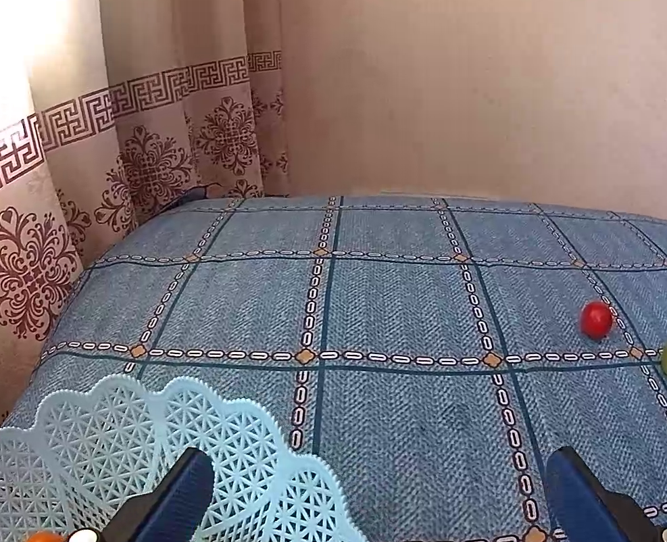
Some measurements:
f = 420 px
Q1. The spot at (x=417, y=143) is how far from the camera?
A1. The depth is 103.9 centimeters.

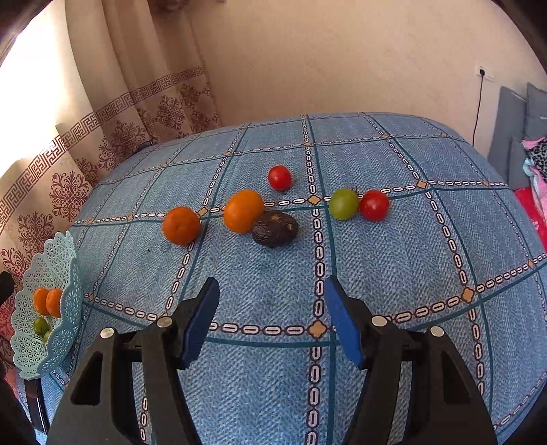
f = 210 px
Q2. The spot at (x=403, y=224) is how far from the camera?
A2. The depth is 16.5 centimeters.

